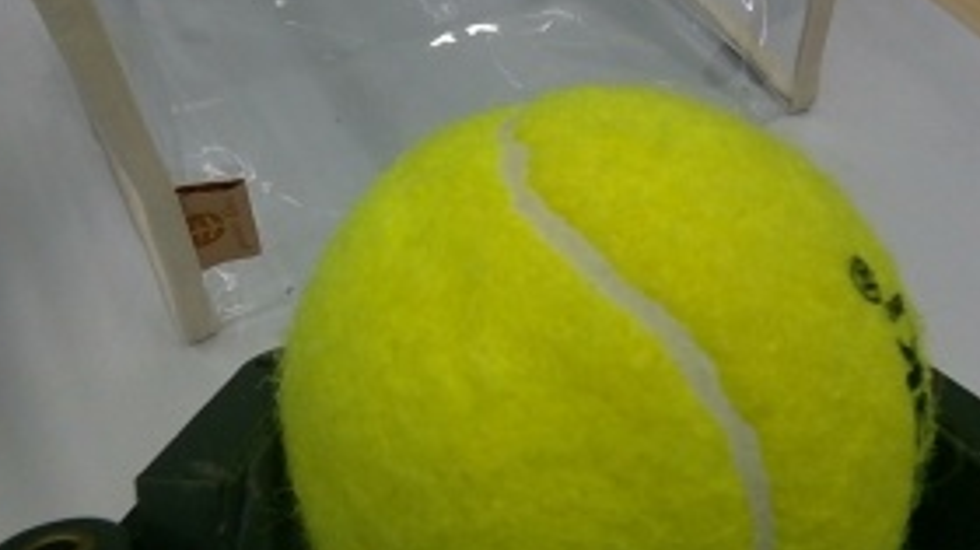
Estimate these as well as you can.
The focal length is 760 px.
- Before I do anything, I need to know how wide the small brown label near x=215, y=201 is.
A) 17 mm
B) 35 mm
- A)
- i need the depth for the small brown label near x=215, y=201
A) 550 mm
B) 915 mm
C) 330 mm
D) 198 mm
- D)
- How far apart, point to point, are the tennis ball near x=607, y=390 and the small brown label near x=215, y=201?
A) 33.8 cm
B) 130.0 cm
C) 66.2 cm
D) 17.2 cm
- D)
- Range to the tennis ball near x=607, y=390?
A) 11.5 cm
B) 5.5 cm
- B)
